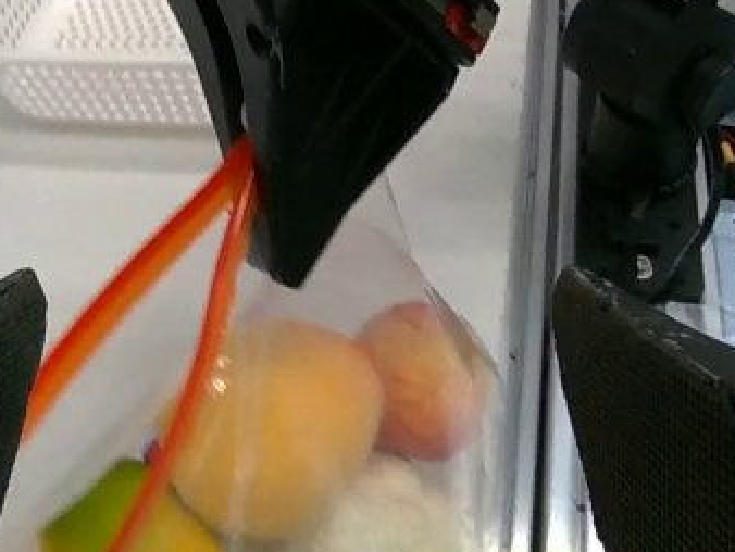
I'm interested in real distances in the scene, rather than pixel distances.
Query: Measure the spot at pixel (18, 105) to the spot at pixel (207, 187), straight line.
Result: About 16.6in apart.
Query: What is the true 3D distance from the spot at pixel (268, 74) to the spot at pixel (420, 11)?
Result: Roughly 1.7in.
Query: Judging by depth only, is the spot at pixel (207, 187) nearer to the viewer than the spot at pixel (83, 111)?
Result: yes
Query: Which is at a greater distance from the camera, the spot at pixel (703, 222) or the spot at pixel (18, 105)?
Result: the spot at pixel (18, 105)
